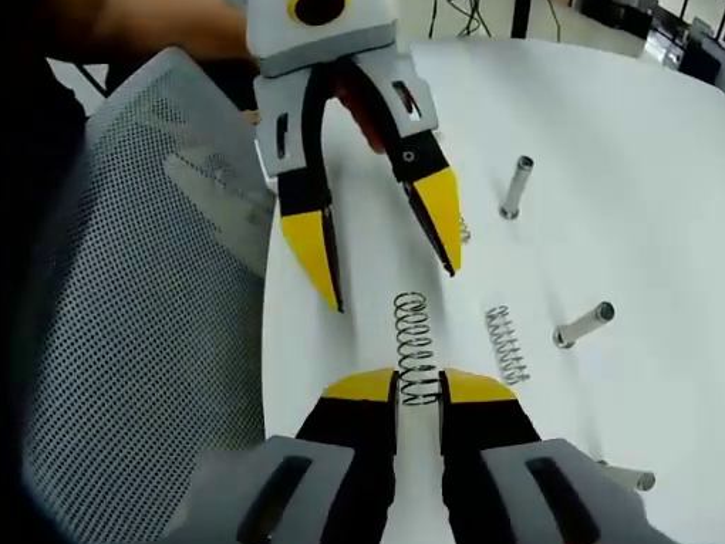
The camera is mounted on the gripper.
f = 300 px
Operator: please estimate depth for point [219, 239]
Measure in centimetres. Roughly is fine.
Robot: 25 cm
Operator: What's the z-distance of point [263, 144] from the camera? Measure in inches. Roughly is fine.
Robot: 5 in
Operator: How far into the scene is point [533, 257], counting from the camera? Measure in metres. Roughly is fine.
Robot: 0.20 m
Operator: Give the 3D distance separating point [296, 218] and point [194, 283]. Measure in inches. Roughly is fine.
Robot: 5 in
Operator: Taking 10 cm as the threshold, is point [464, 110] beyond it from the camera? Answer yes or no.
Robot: yes
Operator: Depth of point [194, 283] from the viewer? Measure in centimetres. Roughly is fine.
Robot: 21 cm
